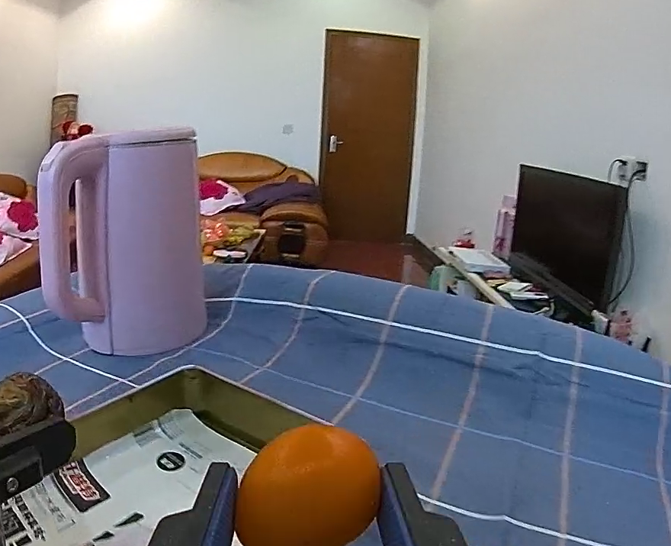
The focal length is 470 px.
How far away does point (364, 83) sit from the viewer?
4.137 m

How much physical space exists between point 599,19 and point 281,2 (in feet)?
10.287

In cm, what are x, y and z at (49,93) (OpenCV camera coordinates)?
(-265.0, -185.3, 367.3)

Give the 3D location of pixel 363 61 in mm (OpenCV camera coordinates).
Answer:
(281, -1990, 4079)

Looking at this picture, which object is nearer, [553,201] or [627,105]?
[627,105]

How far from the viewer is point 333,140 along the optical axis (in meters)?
4.245

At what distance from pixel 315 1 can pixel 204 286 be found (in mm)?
4272

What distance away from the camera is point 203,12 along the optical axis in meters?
3.797

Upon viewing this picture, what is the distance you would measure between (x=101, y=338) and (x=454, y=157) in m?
3.364

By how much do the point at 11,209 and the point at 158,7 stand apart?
8.200 feet

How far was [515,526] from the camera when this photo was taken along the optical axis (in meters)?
0.234

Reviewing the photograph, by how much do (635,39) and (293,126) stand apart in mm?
3215

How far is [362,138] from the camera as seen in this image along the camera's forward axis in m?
4.274

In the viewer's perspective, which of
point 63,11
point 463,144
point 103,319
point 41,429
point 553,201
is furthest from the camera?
point 63,11

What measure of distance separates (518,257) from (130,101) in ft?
11.976

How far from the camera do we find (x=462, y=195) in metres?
3.284

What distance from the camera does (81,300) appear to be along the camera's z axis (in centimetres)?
37.7

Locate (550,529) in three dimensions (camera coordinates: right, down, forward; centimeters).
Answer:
(13.4, 14.8, 23.1)

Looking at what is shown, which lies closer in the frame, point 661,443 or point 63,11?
point 661,443

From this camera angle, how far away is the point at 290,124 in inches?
163.51

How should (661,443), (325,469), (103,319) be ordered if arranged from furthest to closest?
1. (103,319)
2. (661,443)
3. (325,469)

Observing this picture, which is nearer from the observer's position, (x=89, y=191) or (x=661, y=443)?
(x=661, y=443)

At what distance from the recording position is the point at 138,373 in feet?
1.243
